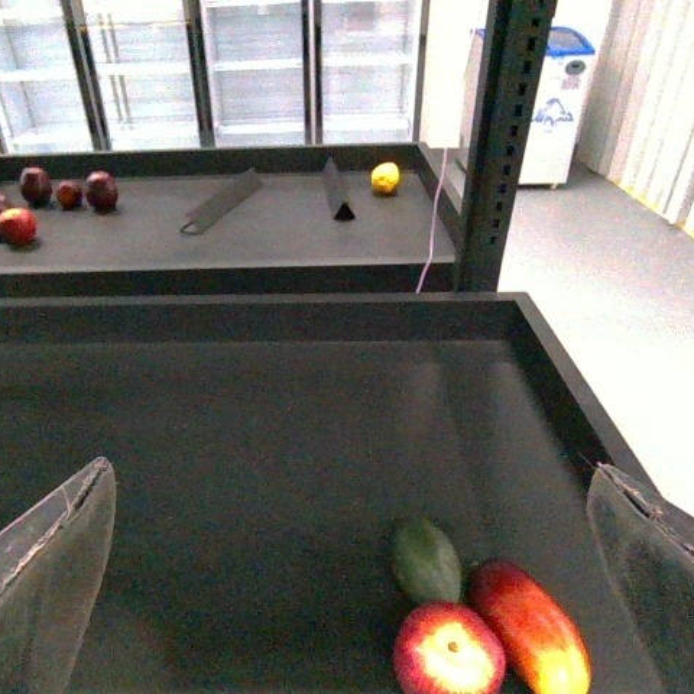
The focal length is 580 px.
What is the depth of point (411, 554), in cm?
50.9
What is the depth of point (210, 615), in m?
0.511
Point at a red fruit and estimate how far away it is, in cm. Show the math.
Location: (16, 223)
Edges: (17, 208), (17, 245)
Apparent span = 245 - 208 = 37 px
Actual span ~ 7.8 cm
Depth = focal length * actual span / apparent span = 580 * 7.8 / 37 = 122.3 cm
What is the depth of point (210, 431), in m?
0.716
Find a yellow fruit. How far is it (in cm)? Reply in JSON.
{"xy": [385, 177], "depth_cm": 139.9}
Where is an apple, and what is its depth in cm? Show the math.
Location: (446, 651)
Edges: (395, 647), (502, 647)
Apparent span = 502 - 395 = 107 px
Actual span ~ 7.8 cm
Depth = focal length * actual span / apparent span = 580 * 7.8 / 107 = 42.3 cm
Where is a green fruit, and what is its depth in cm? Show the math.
Location: (427, 567)
Edges: (393, 562), (457, 559)
Apparent span = sqrt((457 - 393)**2 + (562 - 559)**2) = 64 px
Actual span ~ 5.6 cm
Depth = focal length * actual span / apparent span = 580 * 5.6 / 64 = 50.8 cm
